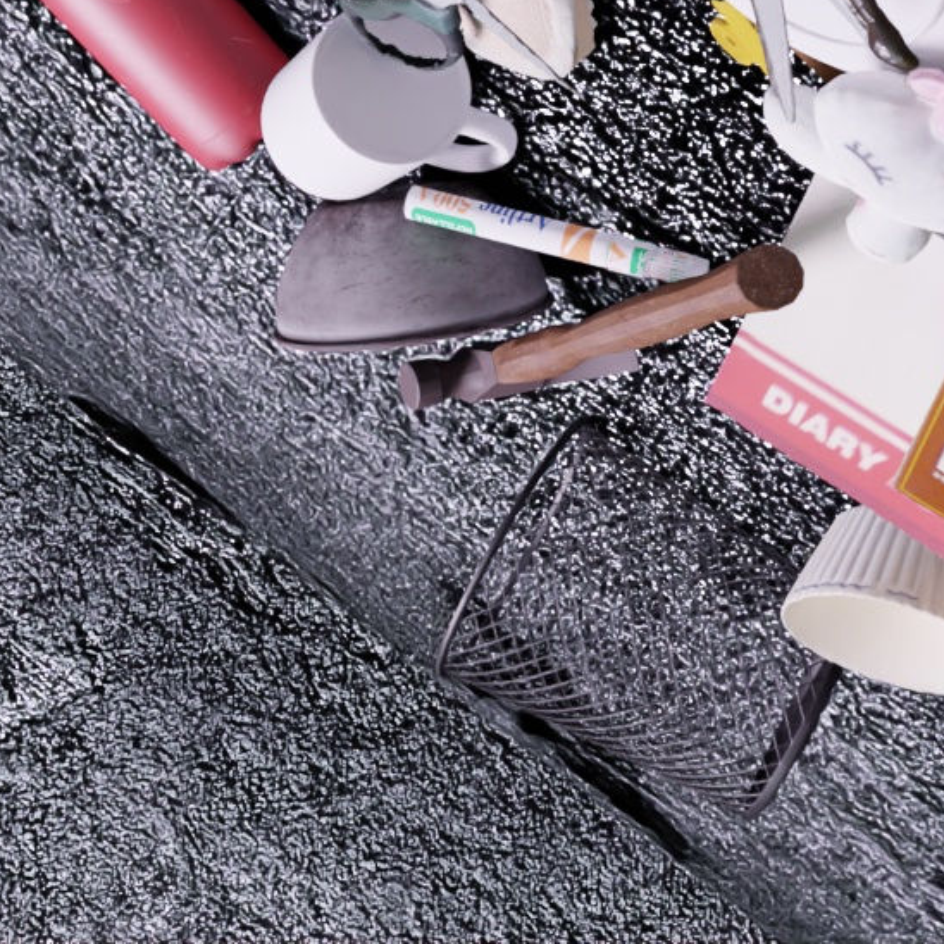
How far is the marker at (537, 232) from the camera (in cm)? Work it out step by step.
Opposite edges: (404, 197), (705, 274)
Actual size across the line of sight ≈ 14.5 cm
Size in pixels = √((705 − 404)² + (274 − 197)²) = 311 px
Focal length ≈ 1580 px
Depth = focal length × actual size ÷ size in pixels = 1580 × 14.5 ÷ 311 = 73.7 cm
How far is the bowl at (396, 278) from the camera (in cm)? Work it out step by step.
Opposite edges: (275, 312), (545, 269)
Actual size across the line of sight ≈ 14.0 cm
Size in pixels = √((545 − 275)² + (312 − 269)²) = 273 px
Depth = focal length × actual size ÷ size in pixels = 1580 × 14.0 ÷ 273 = 81.0 cm
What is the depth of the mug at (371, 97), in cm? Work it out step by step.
Opposite edges: (261, 127), (514, 127)
Actual size across the line of sight ≈ 11.9 cm
Size in pixels = 514 − 261 = 253 px
Depth = focal length × actual size ÷ size in pixels = 1580 × 11.9 ÷ 253 = 74.3 cm
